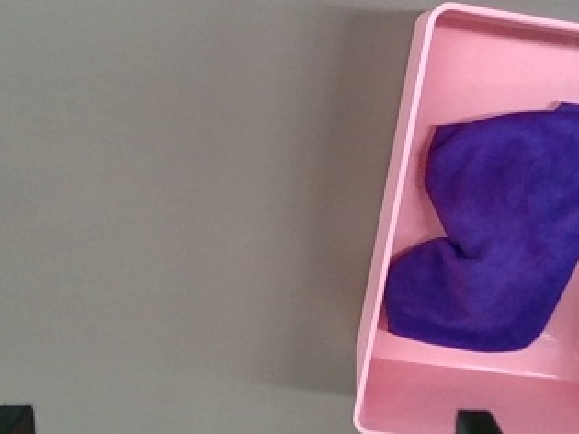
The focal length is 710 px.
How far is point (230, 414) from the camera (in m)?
0.64
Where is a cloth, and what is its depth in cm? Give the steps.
Pixel: (513, 181)
Edge pixels: (458, 346), (534, 113)
Size in the image = sqrt((534 - 458)**2 + (346 - 113)**2) = 245 px
Physical size ~ 20.8 cm
Distance from the camera = focal length * physical size / size in the image = 710 * 20.8 / 245 = 60.3 cm
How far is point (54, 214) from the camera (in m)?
0.59
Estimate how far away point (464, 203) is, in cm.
55.3
